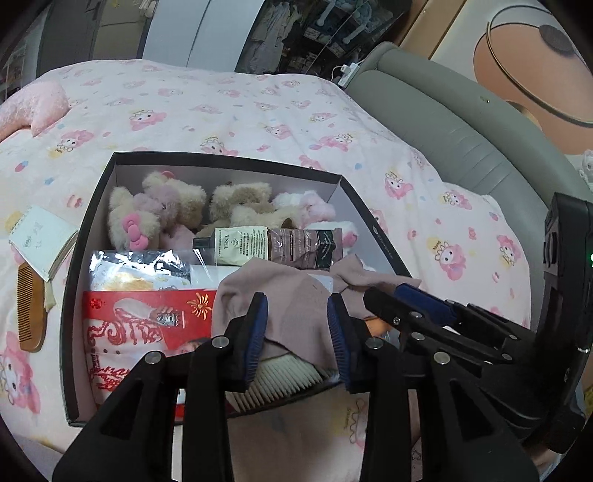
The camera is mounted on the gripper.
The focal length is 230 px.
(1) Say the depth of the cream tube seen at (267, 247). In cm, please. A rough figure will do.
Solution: 20 centimetres
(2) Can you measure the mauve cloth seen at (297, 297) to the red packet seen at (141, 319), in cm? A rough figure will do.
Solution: 11 centimetres
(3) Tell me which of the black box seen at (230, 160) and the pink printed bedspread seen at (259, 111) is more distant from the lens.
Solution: the pink printed bedspread
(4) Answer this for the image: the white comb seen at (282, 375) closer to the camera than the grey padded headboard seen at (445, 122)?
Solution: yes
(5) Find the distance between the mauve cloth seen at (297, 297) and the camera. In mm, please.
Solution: 159 millimetres
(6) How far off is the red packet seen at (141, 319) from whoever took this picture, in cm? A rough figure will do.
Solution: 12 centimetres
